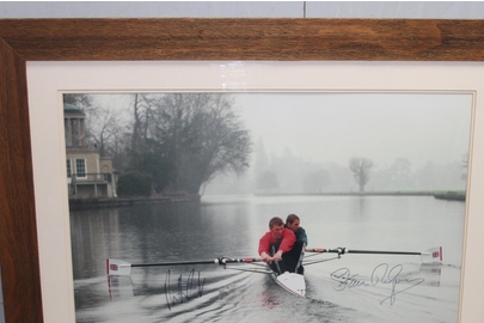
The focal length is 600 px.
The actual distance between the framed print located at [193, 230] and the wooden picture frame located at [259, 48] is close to 32cm.
